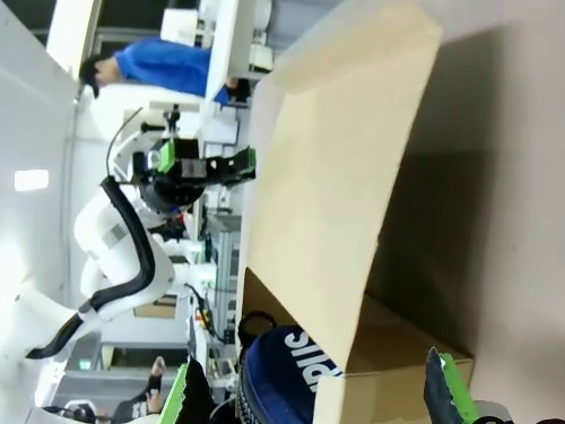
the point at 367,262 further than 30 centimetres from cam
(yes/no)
no
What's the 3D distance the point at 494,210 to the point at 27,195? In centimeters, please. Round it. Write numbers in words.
four hundred thirty-nine centimetres
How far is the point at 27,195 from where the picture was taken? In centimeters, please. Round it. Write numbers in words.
three hundred sixty-five centimetres
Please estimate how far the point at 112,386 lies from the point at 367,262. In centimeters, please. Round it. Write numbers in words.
five hundred forty centimetres
